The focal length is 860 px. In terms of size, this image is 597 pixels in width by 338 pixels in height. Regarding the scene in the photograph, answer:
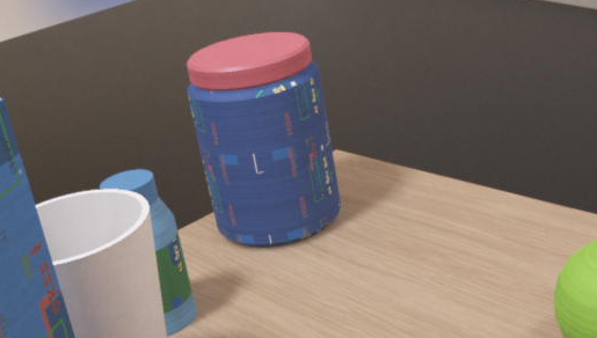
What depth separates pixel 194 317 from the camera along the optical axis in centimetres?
50.9

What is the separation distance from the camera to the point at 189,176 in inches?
98.41

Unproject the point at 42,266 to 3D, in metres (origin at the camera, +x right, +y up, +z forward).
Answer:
(-0.087, -0.033, 0.294)

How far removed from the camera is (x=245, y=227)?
1.866 feet

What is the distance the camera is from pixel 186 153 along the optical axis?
105.52 inches

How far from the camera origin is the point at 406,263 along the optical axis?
529mm

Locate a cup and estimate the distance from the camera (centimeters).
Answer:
(113, 296), 36.9 centimeters

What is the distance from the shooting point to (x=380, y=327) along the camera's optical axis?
47.1 centimetres

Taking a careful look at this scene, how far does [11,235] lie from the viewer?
0.28 metres

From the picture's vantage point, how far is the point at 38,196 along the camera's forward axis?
2.55 metres

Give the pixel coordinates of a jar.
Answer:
[264, 138]

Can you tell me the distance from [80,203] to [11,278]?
142 mm

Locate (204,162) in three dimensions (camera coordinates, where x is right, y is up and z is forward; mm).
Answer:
(-63, 4, 575)
